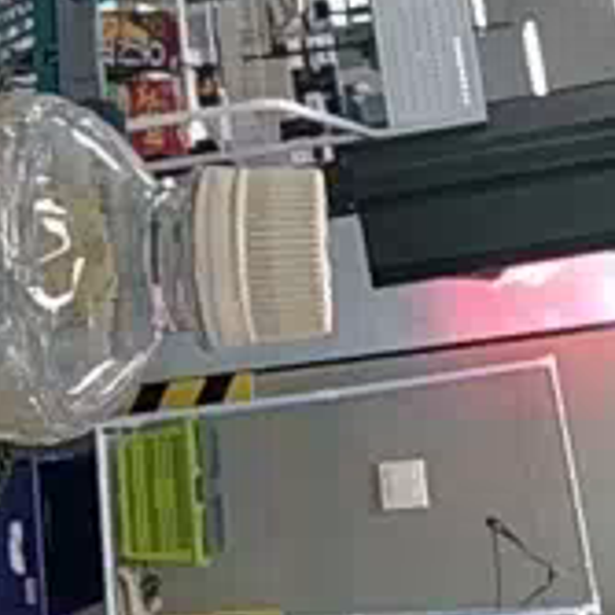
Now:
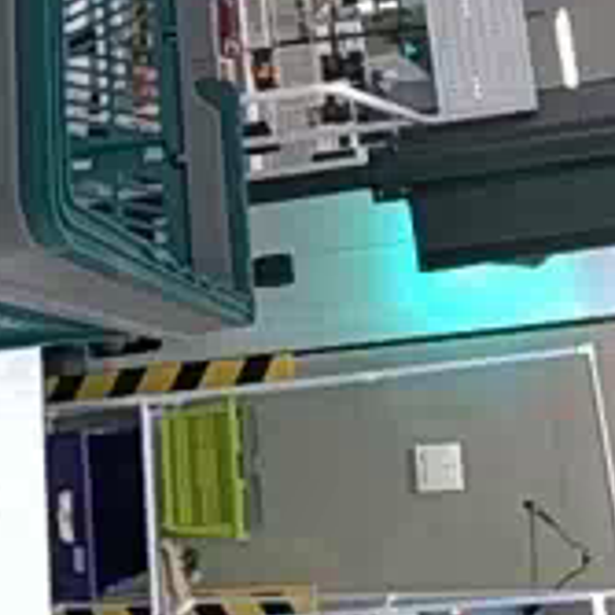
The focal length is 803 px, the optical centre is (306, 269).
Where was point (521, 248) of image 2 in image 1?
[474, 262]
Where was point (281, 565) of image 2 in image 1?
[243, 590]
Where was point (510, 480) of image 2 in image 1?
[474, 496]
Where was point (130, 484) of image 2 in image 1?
[87, 510]
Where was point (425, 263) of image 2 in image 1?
[378, 278]
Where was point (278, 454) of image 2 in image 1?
[240, 475]
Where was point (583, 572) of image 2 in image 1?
[549, 589]
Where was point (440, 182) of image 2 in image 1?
[389, 196]
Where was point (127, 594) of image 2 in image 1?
out of view
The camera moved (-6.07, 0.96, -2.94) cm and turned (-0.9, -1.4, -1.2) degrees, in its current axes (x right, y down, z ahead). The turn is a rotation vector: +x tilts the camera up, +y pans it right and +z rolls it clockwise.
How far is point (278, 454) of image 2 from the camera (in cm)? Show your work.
Match in image 1: (240, 475)
Lens distortion: small
Corrected for the turn = (240, 475) rotated by (0.9, 1.4, 1.2) degrees = (256, 460)
Shift in x = 256 - 278 = -22 px
Pixels from centre = 256 - 306 = -50 px
Depth = (focal length × move right - pixels from centre × move ahead) / shift = (803 × (-6.07) - (-50) × (-2.94)) / (-22) = (-4874.21 - 147) / (-22) = -5021.21 / (-22) = 228.2 cm
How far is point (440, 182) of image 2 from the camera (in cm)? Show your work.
Match in image 1: (389, 196)
Lens distortion: small
Corrected for the turn = (389, 196) rotated by (0.9, 1.4, 1.2) degrees = (411, 185)
Shift in x = 411 - 440 = -29 px
Pixels from centre = 411 - 306 = 105 px
Depth = (focal length × move right - pixels from centre × move ahead) / shift = (803 × (-6.07) - 105 × (-2.94)) / (-29) = (-4874.21 - (-308.7)) / (-29) = -4565.51 / (-29) = 157.4 cm
